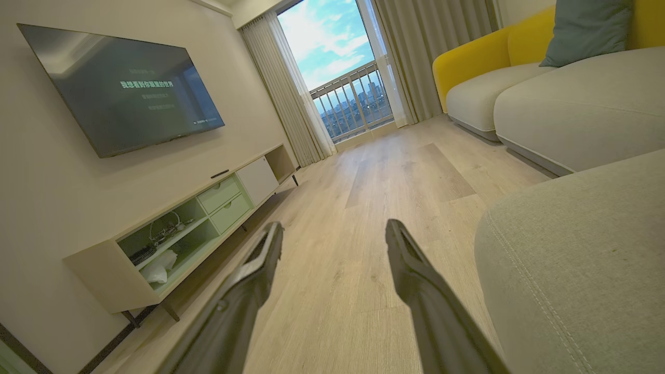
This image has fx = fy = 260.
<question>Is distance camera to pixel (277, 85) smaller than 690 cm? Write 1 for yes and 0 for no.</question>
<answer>1</answer>
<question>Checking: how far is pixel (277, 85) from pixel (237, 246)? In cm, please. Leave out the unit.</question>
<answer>270.9</answer>
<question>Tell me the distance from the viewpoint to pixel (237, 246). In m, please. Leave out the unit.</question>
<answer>1.895</answer>
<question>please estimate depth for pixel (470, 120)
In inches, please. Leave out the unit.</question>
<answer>74.2</answer>
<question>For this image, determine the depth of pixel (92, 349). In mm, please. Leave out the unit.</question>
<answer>1197</answer>
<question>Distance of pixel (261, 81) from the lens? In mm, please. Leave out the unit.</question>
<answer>3784</answer>
